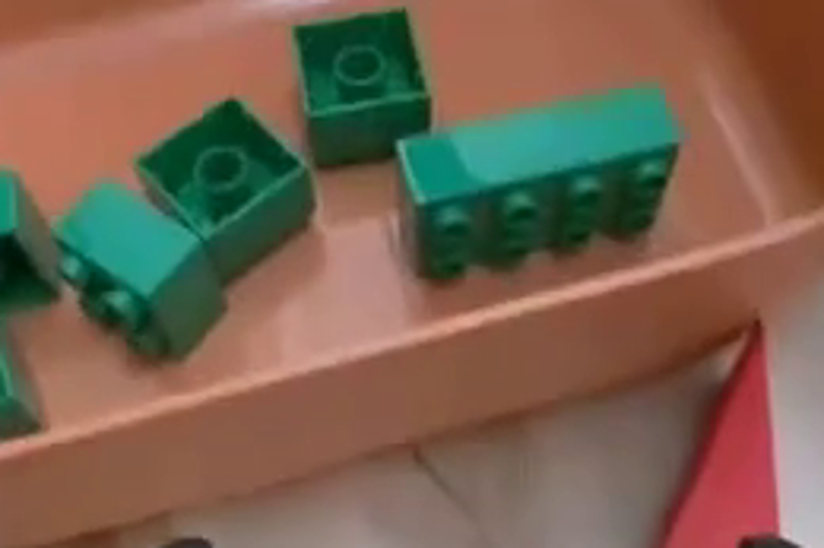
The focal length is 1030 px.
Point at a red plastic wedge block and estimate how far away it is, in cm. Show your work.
Position in the image: (714, 495)
Edge pixels: (691, 460), (778, 499)
Span in the image = √((778 - 691)² + (499 - 460)²) = 95 px
Actual span ≈ 1.8 cm
Depth = focal length × actual span / span in the image = 1030 × 1.8 / 95 = 19.5 cm
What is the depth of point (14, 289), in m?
0.257
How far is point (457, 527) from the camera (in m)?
0.235
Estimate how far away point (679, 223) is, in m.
0.260
